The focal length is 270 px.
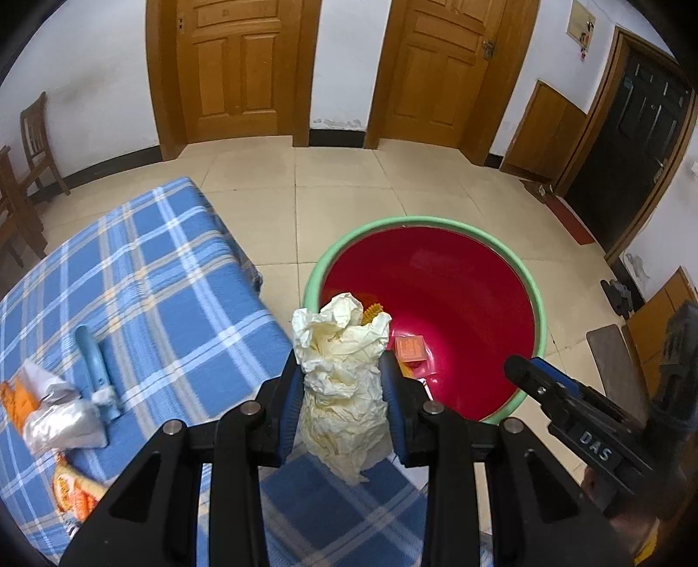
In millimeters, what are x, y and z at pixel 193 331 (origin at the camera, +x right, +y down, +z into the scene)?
(-108, 30, 167)

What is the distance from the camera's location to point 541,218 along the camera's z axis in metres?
1.460

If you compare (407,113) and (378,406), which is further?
(407,113)

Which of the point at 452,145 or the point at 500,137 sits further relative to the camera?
the point at 452,145

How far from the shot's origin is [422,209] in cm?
123.1

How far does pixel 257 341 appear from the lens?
170mm

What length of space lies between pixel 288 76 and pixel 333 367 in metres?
1.775

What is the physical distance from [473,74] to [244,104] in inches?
63.23

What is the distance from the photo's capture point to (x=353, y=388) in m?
0.098

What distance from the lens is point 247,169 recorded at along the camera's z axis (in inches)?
50.51

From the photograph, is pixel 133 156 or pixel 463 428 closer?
pixel 463 428

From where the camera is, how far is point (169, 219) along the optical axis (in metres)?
0.232

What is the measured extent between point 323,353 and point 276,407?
31mm

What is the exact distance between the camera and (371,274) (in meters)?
0.356

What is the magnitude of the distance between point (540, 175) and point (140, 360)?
2756 millimetres

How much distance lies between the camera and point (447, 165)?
1607mm

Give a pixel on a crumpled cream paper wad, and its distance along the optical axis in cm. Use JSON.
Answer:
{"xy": [344, 375], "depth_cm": 9.8}

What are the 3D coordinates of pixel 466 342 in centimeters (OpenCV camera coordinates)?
(18.4, 8.1, 37.5)
